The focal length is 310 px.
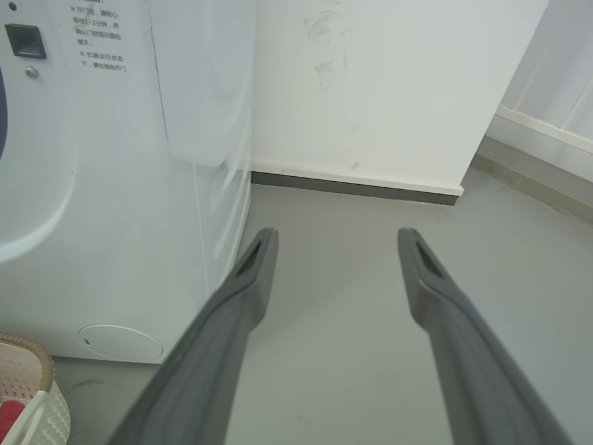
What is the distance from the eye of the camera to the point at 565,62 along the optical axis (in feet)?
3.587

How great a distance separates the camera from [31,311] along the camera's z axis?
0.426 m

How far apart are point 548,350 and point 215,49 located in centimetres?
86.4

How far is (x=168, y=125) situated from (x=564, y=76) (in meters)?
1.577

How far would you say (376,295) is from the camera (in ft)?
2.287

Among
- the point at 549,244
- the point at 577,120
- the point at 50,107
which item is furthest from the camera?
the point at 577,120

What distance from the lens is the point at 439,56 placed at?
2.466 feet

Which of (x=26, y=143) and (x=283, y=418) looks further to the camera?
(x=283, y=418)

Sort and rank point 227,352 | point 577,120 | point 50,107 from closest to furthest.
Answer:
1. point 227,352
2. point 50,107
3. point 577,120

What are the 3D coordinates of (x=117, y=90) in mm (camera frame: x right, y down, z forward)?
(-132, -98, 237)

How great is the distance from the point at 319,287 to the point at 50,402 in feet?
1.562

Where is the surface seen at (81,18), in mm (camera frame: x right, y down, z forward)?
(-141, -134, 208)

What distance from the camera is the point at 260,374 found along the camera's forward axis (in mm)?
542

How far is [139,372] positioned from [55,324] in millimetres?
154

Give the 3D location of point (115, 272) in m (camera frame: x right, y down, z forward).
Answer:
(-0.205, 0.057, 0.370)

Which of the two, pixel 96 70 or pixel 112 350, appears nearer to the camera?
pixel 96 70

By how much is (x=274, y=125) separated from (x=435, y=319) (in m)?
0.871

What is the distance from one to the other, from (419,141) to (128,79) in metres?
0.841

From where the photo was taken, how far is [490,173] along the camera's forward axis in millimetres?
1277

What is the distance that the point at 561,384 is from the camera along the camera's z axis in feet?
1.821

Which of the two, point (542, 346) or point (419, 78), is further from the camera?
point (419, 78)

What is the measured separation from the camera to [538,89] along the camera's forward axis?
1.199m

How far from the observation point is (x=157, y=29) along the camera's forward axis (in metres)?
0.223
